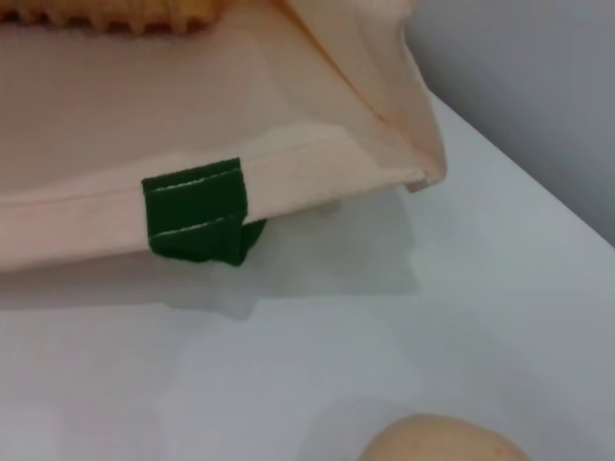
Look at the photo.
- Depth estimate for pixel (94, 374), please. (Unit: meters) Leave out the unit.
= 0.20
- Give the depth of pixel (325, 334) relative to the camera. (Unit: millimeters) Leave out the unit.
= 215
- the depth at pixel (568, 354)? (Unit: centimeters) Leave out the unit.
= 23
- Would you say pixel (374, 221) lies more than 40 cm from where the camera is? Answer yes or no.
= no
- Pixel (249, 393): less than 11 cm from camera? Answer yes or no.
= no
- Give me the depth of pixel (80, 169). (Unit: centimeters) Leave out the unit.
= 21
